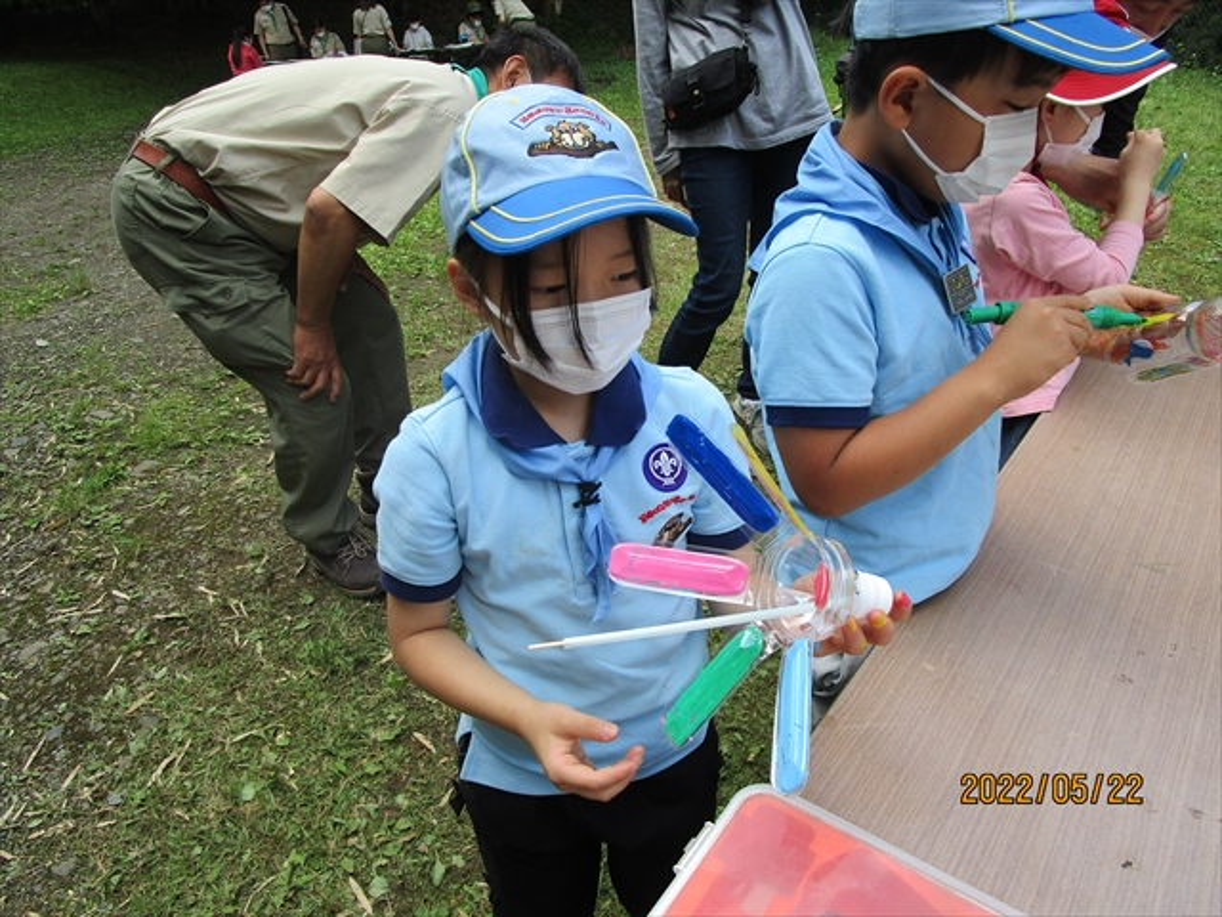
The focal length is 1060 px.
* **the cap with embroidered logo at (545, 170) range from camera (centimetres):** 80.0
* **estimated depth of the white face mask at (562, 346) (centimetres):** 85.8
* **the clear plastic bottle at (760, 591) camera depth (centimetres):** 75.1
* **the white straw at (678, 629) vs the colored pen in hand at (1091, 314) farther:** colored pen in hand
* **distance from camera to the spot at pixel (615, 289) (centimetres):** 86.4
